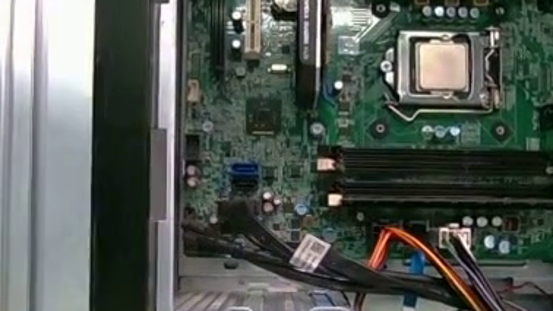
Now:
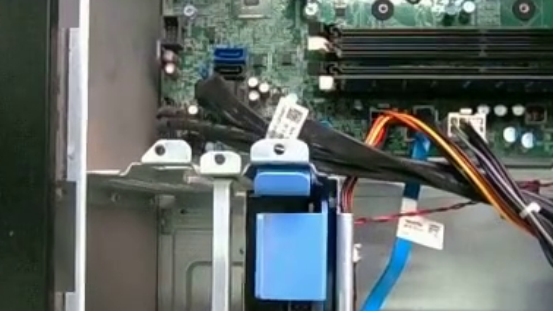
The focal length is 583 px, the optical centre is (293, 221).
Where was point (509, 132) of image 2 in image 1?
[489, 239]
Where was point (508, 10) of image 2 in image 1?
[487, 132]
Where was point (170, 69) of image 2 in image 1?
[192, 182]
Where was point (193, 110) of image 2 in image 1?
[214, 220]
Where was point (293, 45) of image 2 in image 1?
[301, 160]
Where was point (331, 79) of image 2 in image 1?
[338, 197]
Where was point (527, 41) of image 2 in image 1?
[503, 163]
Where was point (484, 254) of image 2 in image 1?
out of view
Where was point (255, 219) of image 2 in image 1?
out of view
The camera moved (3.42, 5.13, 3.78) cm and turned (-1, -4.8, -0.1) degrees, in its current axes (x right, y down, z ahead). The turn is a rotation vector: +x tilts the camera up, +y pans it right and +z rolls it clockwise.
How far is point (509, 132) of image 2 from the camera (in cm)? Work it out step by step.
In image 1: (489, 239)
Lens distortion: small
Without the rotation = (489, 239) rotated by (1, 4.8, 0.1) degrees = (545, 230)
Parallax in y = 230 - 132 = 98 px
Pixels from centre = 230 - 221 = 9 px
Depth = (focal length * move down - pixels from centre * move ahead) / parallax = (583 * 5.13 - 9 * 3.78) / 98 = (2990.79 - 34.02) / 98 = 2956.77 / 98 = 30.2 cm
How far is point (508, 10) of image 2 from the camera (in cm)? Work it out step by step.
In image 1: (487, 132)
Lens distortion: small
Without the rotation = (487, 132) rotated by (1, 4.8, 0.1) degrees = (544, 119)
Parallax in y = 119 - 10 = 109 px
Pixels from centre = 119 - 221 = -102 px
Depth = (focal length * move down - pixels from centre * move ahead) / parallax = (583 * 5.13 - (-102) * 3.78) / 109 = (2990.79 - (-385.56)) / 109 = 3376.35 / 109 = 31.0 cm
